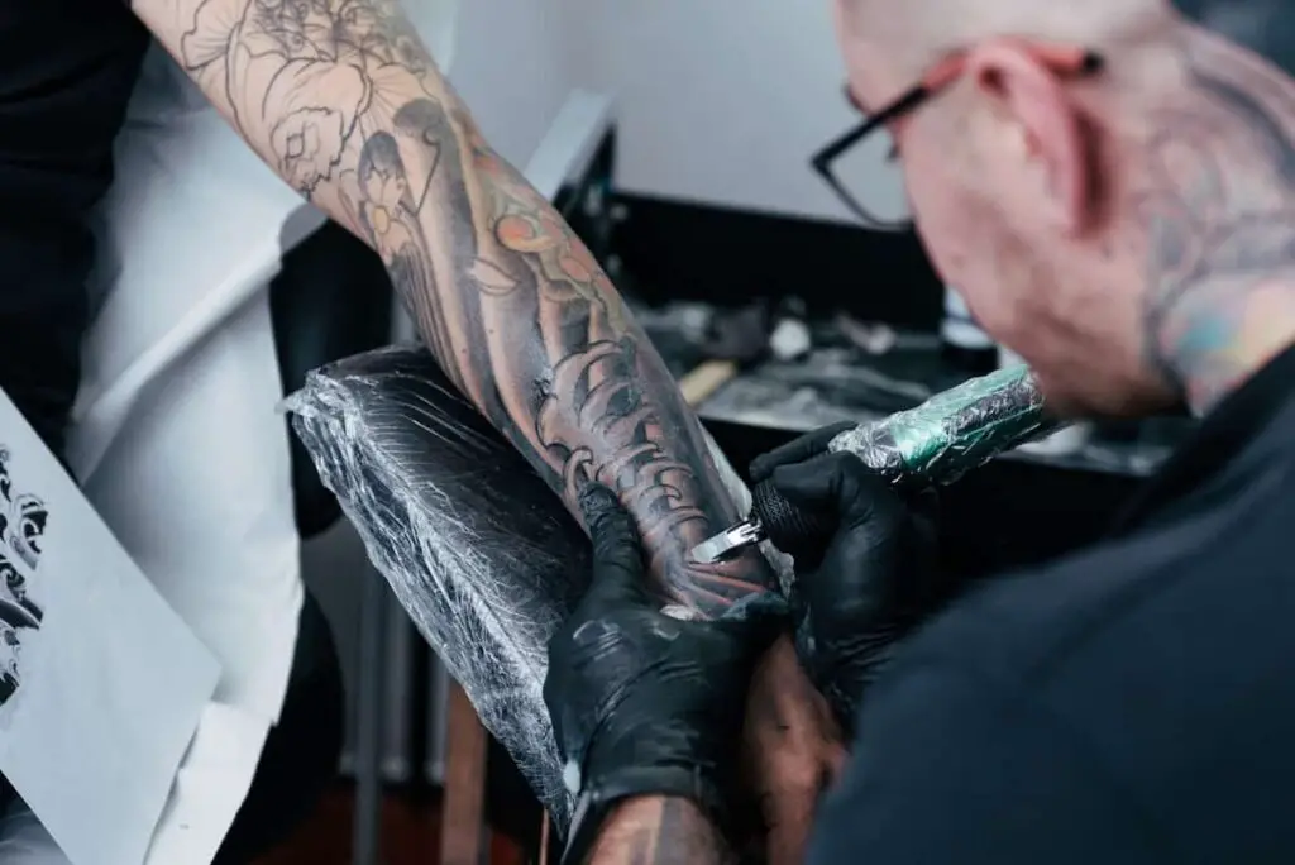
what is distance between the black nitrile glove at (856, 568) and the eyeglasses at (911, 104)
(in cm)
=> Looks like 26.7 cm.
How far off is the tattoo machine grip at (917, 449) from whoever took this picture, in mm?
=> Around 1104 mm.
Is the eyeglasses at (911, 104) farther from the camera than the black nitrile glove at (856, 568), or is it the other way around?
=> The black nitrile glove sits farther back.
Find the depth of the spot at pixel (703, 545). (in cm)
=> It's roughly 111.9 cm from the lens.
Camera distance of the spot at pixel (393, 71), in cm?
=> That's 124.4 cm.
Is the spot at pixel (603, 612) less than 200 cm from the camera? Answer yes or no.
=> Yes
